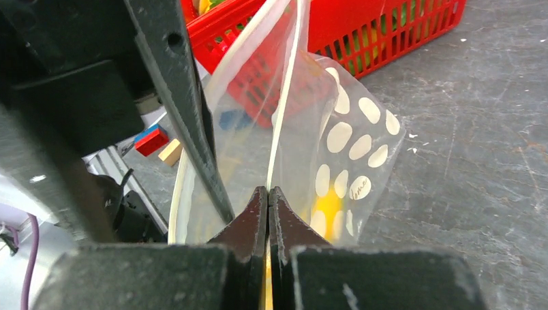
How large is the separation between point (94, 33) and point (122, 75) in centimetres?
2.3

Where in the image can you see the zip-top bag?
[356, 141]

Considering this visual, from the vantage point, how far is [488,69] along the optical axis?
0.43m

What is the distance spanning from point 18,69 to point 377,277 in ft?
0.51

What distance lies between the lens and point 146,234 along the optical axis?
19.40 inches

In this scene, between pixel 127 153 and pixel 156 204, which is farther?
pixel 127 153

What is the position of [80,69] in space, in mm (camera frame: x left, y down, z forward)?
(84, -37, 126)

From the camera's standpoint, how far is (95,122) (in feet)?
0.48

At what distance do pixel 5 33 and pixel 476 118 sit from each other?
0.48 m

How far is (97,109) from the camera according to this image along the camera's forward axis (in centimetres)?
14.2

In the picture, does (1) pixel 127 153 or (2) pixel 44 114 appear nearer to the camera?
(2) pixel 44 114

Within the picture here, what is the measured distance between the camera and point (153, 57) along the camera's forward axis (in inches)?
4.49

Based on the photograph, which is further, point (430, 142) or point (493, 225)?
point (430, 142)

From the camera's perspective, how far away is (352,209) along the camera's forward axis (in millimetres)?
383

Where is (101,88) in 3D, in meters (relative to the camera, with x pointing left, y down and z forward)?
(0.080, -0.031, 0.136)

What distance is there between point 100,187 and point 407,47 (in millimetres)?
528

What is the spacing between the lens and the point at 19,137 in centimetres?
10.2

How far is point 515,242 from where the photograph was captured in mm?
311
